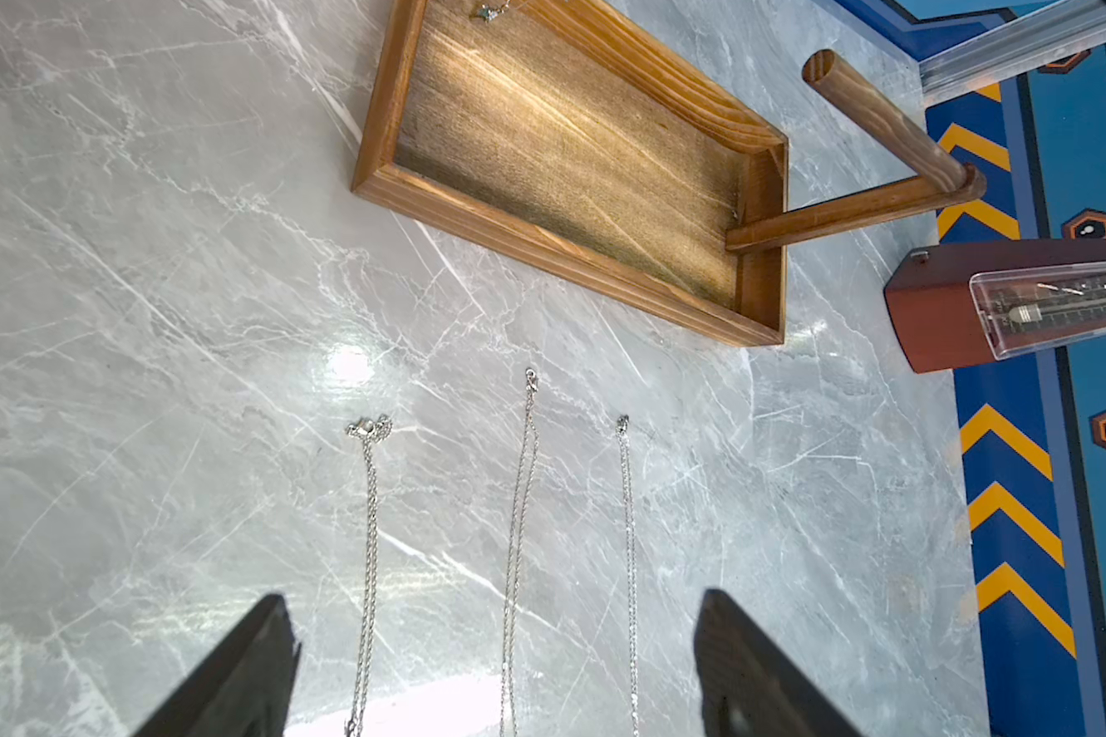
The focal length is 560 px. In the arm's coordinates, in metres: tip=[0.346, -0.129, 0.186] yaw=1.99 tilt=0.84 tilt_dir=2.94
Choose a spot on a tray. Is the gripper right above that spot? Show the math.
Tray: pixel (546, 246)
Where the gripper would land: (279, 498)
Gap right in the picture ≈ 0.118 m
Gap up in the picture ≈ 0.112 m
Picture right, in the arm's axes = (cos(yaw), sin(yaw)) = (cos(1.99), sin(1.99)) = (-0.407, 0.913)
Picture up, in the arm's axes = (-sin(yaw), cos(yaw)) = (-0.913, -0.407)
Move = gap right × picture right + gap up × picture up = 0.118 × (-0.407, 0.913) + 0.112 × (-0.913, -0.407) = (-0.150, 0.062) m
Goal = tip + move = (0.346, -0.129) + (-0.150, 0.062) = (0.196, -0.067) m
Length of the move = √((-0.150)² + 0.062²) = 0.162 m
Lined up (within 0.02 m)? 0.162 ≥ 0.02, so no
